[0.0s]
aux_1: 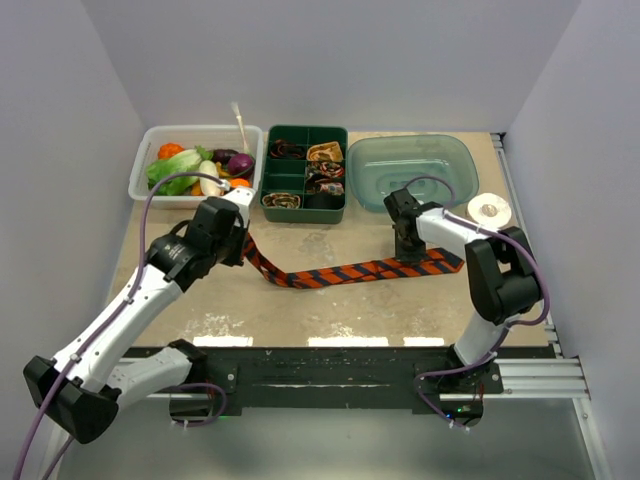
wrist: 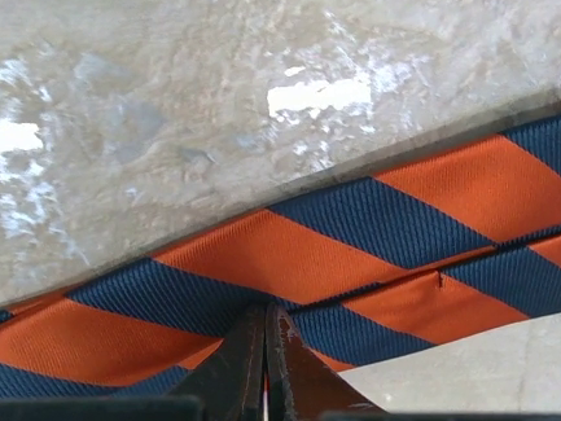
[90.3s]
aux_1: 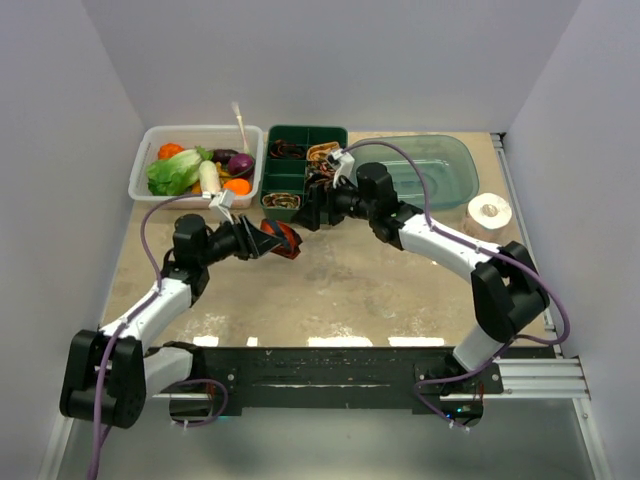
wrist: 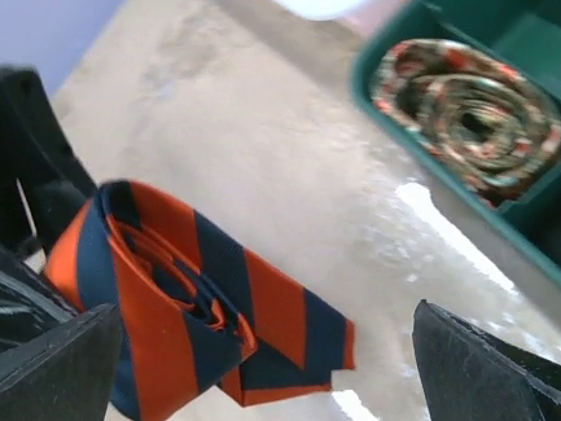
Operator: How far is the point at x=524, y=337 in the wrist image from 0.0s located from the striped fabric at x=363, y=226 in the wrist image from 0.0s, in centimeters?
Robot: 8.7 centimeters
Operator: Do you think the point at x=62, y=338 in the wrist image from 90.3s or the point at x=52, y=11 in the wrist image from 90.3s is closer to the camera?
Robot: The point at x=62, y=338 in the wrist image from 90.3s
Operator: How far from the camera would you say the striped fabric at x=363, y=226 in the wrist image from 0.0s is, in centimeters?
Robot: 13.6 centimeters
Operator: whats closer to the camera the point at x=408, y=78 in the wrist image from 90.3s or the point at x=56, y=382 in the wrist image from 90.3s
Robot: The point at x=56, y=382 in the wrist image from 90.3s
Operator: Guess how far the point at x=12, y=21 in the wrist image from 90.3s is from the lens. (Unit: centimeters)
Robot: 55.1 centimeters
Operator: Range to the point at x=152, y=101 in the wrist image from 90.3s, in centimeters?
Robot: 50.0 centimeters
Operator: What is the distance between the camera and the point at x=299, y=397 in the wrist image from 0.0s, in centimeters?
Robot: 7.9 centimeters
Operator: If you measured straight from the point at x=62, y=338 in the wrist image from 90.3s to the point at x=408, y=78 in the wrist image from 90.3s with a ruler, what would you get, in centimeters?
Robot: 24.4 centimeters
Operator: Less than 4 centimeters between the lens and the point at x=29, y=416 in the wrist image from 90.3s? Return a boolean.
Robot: False
